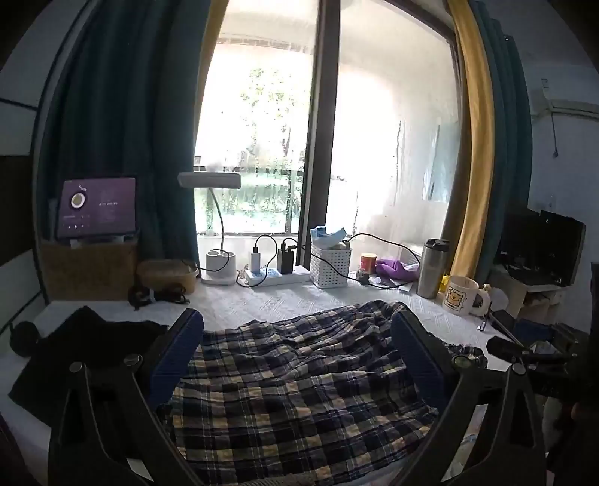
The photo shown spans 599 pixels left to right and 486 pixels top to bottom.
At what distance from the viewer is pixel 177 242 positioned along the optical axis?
575mm

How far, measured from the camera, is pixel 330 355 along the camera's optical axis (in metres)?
0.36

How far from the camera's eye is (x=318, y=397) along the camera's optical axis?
0.24 meters

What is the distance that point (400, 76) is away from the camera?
0.68 m

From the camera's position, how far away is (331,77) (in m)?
0.62

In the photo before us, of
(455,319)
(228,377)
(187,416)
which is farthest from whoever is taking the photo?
(455,319)

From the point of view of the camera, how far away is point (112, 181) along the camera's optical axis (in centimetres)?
44.4

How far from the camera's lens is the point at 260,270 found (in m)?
0.67

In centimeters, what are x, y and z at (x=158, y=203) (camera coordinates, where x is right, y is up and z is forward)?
(-37.6, 11.5, 53.2)

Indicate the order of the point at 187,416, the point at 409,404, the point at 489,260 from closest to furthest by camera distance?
the point at 187,416, the point at 409,404, the point at 489,260

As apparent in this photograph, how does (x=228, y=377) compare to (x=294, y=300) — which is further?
(x=294, y=300)

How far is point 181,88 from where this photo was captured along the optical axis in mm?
407

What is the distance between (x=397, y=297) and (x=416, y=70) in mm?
959

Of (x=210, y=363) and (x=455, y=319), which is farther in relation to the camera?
(x=455, y=319)

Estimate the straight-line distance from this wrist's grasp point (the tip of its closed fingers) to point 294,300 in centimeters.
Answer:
46.0

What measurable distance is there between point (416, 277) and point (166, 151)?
812 mm

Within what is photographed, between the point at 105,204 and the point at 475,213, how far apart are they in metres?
1.23

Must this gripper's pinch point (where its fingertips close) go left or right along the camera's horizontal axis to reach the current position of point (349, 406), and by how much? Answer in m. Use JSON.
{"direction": "right", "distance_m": 0.064}

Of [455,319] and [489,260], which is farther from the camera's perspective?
[489,260]

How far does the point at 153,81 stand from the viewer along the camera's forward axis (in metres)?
0.39

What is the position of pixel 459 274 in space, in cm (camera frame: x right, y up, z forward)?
(66.8, -11.8, 77.6)

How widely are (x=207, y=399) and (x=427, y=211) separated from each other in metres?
1.02

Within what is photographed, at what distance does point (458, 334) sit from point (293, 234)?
602 millimetres

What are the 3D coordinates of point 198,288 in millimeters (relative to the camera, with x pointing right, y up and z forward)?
(-267, -113, 572)

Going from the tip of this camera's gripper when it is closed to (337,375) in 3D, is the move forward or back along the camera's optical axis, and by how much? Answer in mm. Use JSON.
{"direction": "forward", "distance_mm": 142}

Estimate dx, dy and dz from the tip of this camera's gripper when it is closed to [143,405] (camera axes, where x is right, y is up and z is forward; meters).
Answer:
(-0.043, -0.010, -0.089)

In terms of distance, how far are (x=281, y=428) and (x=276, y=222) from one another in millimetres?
635
